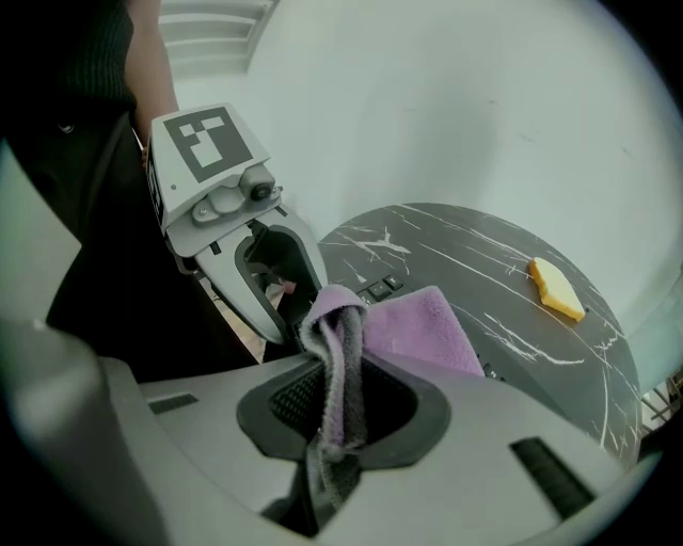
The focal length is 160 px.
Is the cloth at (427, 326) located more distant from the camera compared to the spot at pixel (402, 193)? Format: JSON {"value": false}
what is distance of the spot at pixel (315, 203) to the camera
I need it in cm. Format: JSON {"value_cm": 89.8}
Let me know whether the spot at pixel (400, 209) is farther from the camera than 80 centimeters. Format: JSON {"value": false}
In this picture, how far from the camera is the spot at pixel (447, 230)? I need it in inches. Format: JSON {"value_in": 12.3}
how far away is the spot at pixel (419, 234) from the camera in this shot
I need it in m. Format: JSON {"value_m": 0.296}
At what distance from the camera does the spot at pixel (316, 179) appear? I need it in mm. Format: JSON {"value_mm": 805}
